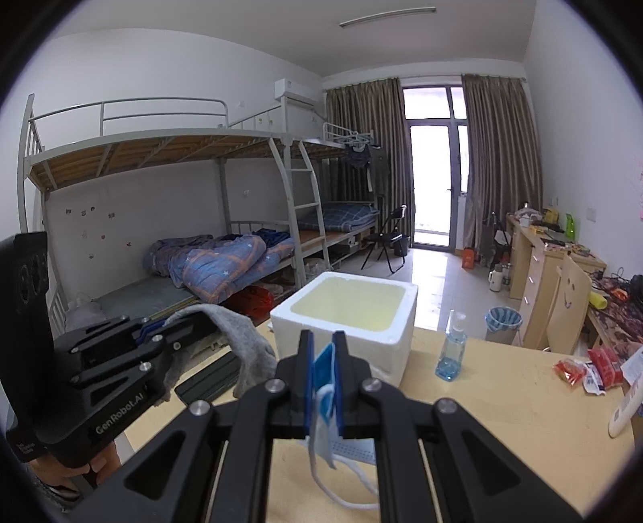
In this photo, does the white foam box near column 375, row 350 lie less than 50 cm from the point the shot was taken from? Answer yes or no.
Yes.

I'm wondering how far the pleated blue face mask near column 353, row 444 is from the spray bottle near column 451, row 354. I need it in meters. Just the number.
0.316

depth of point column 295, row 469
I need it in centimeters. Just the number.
24.5

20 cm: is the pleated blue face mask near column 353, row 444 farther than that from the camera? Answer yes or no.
No.

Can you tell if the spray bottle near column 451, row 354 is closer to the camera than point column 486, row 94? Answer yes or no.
Yes.

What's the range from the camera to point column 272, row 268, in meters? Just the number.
1.818

